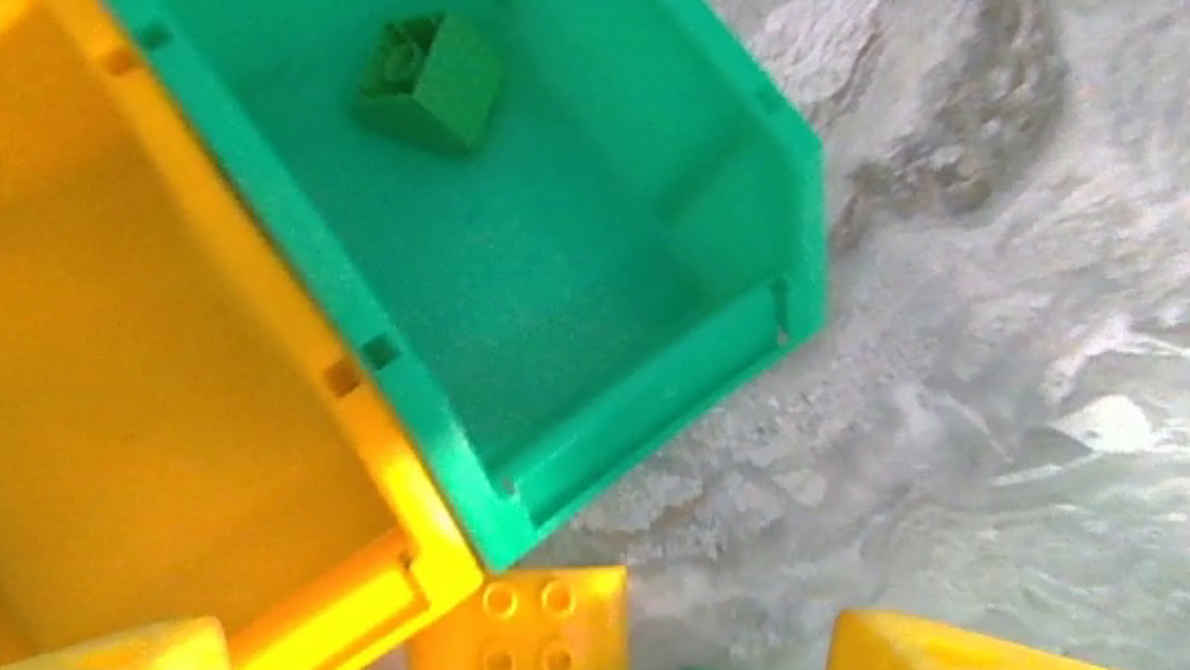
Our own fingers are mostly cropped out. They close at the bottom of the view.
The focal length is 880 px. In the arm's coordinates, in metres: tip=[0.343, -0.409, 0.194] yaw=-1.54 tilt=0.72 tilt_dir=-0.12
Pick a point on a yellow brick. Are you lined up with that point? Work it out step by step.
Yellow brick: pixel (523, 626)
Going straight down, the gripper lands at: (458, 611)
Error right in the image ≈ 0.018 m
Error up in the image ≈ -0.005 m
Image right, in the arm's axes = (cos(yaw), sin(yaw)) = (cos(-1.54), sin(-1.54)) = (0.031, -1.000)
Image up, in the arm's axes = (-sin(yaw), cos(yaw)) = (1.000, 0.031)
Move = error right · image right + error up · image up = 0.018 · (0.031, -1.000) + (-0.005) · (1.000, 0.031) = (-0.004, -0.018) m
Goal = tip + move = (0.343, -0.409) + (-0.004, -0.018) = (0.339, -0.427) m
Length of the move = √((-0.004)² + (-0.018)²) = 0.018 m
Lined up (within 0.02 m)? 0.018 < 0.02, so yes
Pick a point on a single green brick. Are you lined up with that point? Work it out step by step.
Single green brick: pixel (428, 79)
Going straight down, the gripper lands at: (458, 611)
Error right in the image ≈ -0.011 m
Error up in the image ≈ 0.148 m
Image right, in the arm's axes = (cos(yaw), sin(yaw)) = (cos(-1.54), sin(-1.54)) = (0.031, -1.000)
Image up, in the arm's axes = (-sin(yaw), cos(yaw)) = (1.000, 0.031)
Move = error right · image right + error up · image up = -0.011 · (0.031, -1.000) + 0.148 · (1.000, 0.031) = (0.148, 0.016) m
Goal = tip + move = (0.343, -0.409) + (0.148, 0.016) = (0.491, -0.393) m
Length of the move = √(0.148² + 0.016²) = 0.149 m
Lined up (within 0.02 m)? 0.149 ≥ 0.02, so no
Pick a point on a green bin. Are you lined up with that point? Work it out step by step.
Green bin: pixel (784, 221)
Going straight down, the gripper lands at: (458, 611)
Error right in the image ≈ 0.081 m
Error up in the image ≈ 0.098 m
Image right, in the arm's axes = (cos(yaw), sin(yaw)) = (cos(-1.54), sin(-1.54)) = (0.031, -1.000)
Image up, in the arm's axes = (-sin(yaw), cos(yaw)) = (1.000, 0.031)
Move = error right · image right + error up · image up = 0.081 · (0.031, -1.000) + 0.098 · (1.000, 0.031) = (0.101, -0.078) m
Goal = tip + move = (0.343, -0.409) + (0.101, -0.078) = (0.444, -0.487) m
Length of the move = √(0.101² + (-0.078)²) = 0.128 m
Lined up (within 0.02 m)? 0.128 ≥ 0.02, so no
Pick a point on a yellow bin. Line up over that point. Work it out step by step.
Yellow bin: pixel (56, 399)
Going straight down, the gripper lands at: (458, 611)
Error right in the image ≈ -0.115 m
Error up in the image ≈ 0.058 m
Image right, in the arm's axes = (cos(yaw), sin(yaw)) = (cos(-1.54), sin(-1.54)) = (0.031, -1.000)
Image up, in the arm's axes = (-sin(yaw), cos(yaw)) = (1.000, 0.031)
Move = error right · image right + error up · image up = -0.115 · (0.031, -1.000) + 0.058 · (1.000, 0.031) = (0.054, 0.117) m
Goal = tip + move = (0.343, -0.409) + (0.054, 0.117) = (0.397, -0.292) m
Length of the move = √(0.054² + 0.117²) = 0.129 m
Already lined up (within 0.02 m)? 0.129 ≥ 0.02, so no
